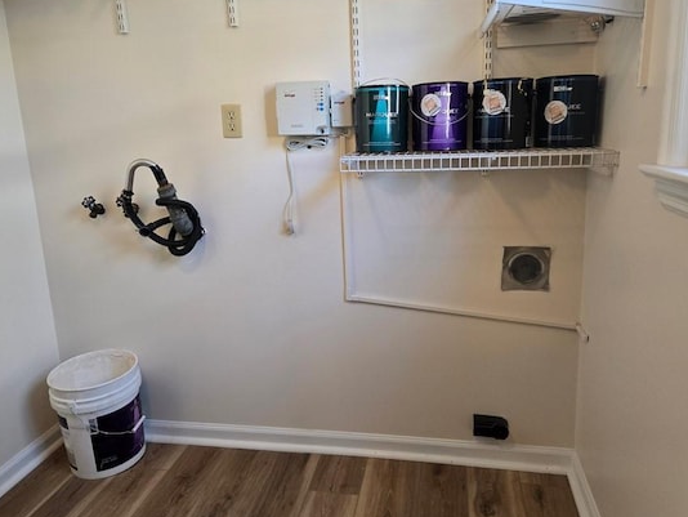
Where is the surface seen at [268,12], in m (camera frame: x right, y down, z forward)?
(-0.26, -0.86, 1.80)

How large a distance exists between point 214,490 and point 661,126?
1.84m

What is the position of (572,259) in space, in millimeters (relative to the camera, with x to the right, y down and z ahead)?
(783, 3, 1812)

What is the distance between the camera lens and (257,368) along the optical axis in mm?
2150

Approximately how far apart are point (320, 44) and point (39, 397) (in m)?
1.81

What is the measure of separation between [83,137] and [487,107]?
59.8 inches

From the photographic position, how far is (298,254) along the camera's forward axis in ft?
6.56

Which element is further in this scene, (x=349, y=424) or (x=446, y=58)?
(x=349, y=424)

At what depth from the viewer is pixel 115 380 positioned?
200cm

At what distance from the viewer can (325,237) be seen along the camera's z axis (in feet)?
6.44

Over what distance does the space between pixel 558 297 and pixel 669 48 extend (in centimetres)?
95

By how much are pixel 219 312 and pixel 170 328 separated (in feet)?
0.77

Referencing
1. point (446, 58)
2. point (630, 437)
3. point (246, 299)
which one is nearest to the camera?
point (630, 437)

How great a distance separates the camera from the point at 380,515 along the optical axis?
182 centimetres

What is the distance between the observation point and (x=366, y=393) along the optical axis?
2092mm

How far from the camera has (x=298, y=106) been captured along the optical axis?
1.78 m

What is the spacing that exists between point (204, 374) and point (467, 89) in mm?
1506

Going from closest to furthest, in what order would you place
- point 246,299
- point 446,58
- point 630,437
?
point 630,437
point 446,58
point 246,299

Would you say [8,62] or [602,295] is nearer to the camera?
[602,295]

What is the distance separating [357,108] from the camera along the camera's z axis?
169 centimetres

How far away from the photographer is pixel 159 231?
2.09 metres

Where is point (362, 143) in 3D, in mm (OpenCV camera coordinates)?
(61, -375, 1707)
